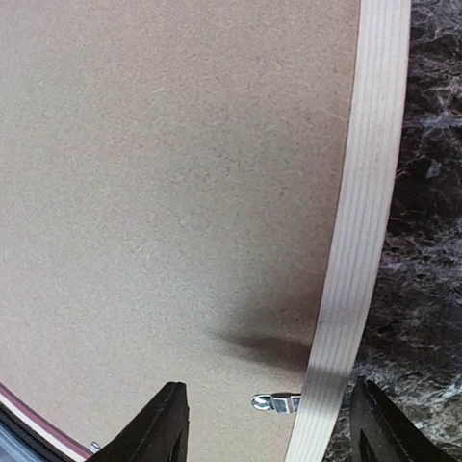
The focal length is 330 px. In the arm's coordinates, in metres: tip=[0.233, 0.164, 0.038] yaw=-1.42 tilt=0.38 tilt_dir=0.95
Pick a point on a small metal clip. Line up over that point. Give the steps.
Small metal clip: at (284, 403)
Going straight down, the gripper lands at: (285, 364)
Gap right in the picture ~ -0.001 m
Gap up in the picture ~ -0.018 m
Picture right, in the arm's axes = (cos(yaw), sin(yaw)) = (cos(-1.42), sin(-1.42)) = (0.150, -0.989)
Picture up, in the arm's axes = (-sin(yaw), cos(yaw)) = (0.989, 0.150)
Move = gap right * picture right + gap up * picture up = -0.001 * (0.150, -0.989) + (-0.018) * (0.989, 0.150) = (-0.018, -0.002) m
Goal = tip + move = (0.233, 0.164) + (-0.018, -0.002) = (0.215, 0.162) m
Length of the move = sqrt((-0.018)**2 + (-0.002)**2) = 0.018 m
Lined up already (within 0.02 m)? 0.018 < 0.02, so yes
